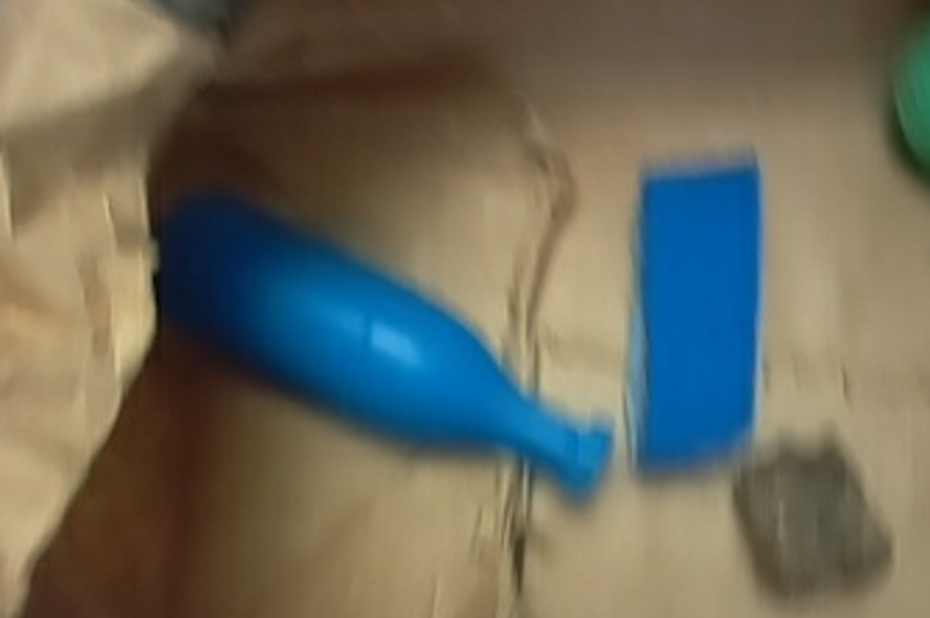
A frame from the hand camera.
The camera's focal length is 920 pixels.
If I put my fingers on the left side of the blue bowling-pin-shaped bottle at column 363, row 349, from the camera's view, are they between the blue bowling-pin-shaped bottle at column 363, row 349 and the blue tape strip? no
If this photo were rotated 90 degrees counterclockwise, would the blue tape strip be above or below the blue bowling-pin-shaped bottle at column 363, row 349? above
